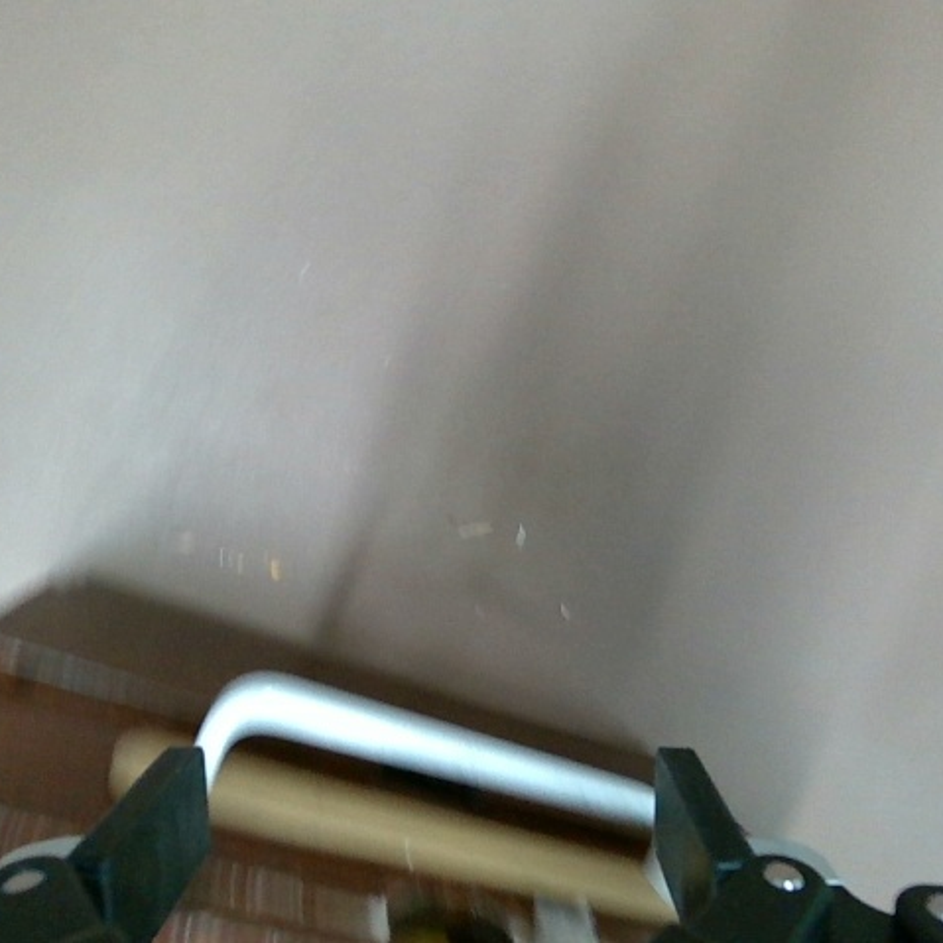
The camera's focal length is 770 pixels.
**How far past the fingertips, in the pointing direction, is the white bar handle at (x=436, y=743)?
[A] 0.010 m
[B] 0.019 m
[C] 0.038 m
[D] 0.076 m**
D

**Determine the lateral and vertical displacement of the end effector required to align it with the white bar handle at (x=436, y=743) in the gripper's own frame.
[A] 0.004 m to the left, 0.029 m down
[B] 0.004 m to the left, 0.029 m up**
A

